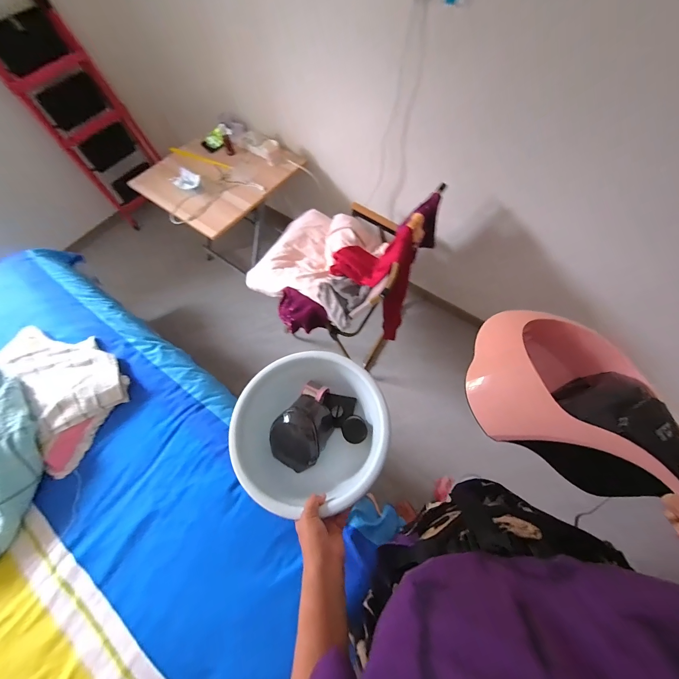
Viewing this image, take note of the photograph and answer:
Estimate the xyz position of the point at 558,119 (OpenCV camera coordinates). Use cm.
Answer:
(56.1, -56.4, 76.4)

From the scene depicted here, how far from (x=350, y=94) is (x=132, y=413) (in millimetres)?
1374

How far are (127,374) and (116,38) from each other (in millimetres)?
2124

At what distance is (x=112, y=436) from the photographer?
85.0 cm

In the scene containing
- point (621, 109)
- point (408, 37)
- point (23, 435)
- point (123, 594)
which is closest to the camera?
point (621, 109)

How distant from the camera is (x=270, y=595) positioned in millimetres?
685

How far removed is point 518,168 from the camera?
3.133ft

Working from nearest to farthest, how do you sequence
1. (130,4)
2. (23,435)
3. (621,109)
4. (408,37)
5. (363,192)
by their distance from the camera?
(621,109) → (23,435) → (408,37) → (363,192) → (130,4)

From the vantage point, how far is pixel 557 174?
2.830ft

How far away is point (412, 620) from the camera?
9.41 inches

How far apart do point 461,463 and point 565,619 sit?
1300 millimetres

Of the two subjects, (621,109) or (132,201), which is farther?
(132,201)

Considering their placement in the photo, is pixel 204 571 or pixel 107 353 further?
pixel 107 353

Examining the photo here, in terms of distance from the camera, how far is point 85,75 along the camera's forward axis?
1.610m

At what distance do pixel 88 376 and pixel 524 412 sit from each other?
110.0 cm

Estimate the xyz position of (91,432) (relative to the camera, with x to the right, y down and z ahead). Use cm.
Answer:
(-70.2, 26.3, 84.3)

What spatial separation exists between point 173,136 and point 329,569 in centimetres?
281.1

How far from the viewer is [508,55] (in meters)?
0.756

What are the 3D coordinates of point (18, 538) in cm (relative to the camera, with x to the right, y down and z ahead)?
(-80.6, 50.0, 74.9)

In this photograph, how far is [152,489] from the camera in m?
0.788

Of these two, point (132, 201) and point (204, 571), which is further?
point (132, 201)

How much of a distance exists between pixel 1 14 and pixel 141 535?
223.6 cm

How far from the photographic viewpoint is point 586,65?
0.637 meters
